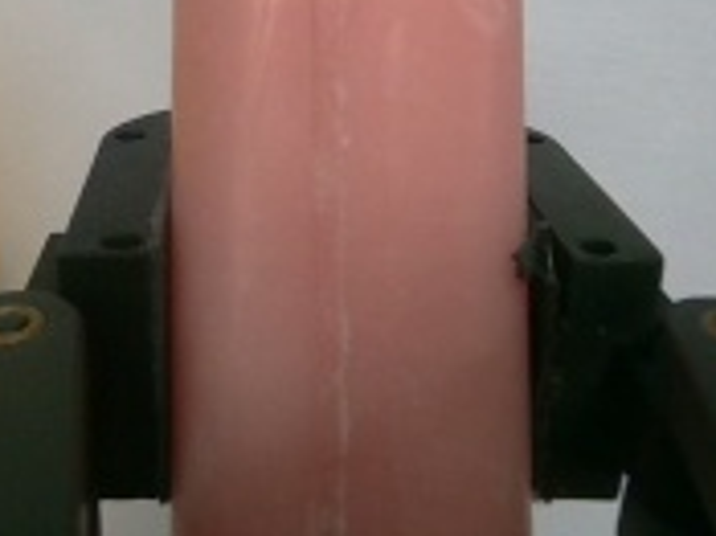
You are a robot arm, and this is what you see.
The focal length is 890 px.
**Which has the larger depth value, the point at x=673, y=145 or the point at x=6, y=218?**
the point at x=673, y=145

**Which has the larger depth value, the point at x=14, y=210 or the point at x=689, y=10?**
the point at x=689, y=10

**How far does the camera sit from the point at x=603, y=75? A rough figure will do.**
approximately 8 inches

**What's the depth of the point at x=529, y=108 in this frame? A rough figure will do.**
approximately 8 inches

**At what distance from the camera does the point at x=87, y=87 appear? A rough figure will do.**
approximately 7 inches

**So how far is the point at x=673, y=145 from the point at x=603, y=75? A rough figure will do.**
approximately 1 inch

